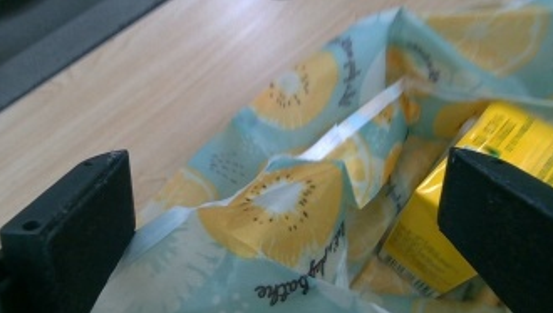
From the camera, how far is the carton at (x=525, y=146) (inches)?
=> 6.4 inches
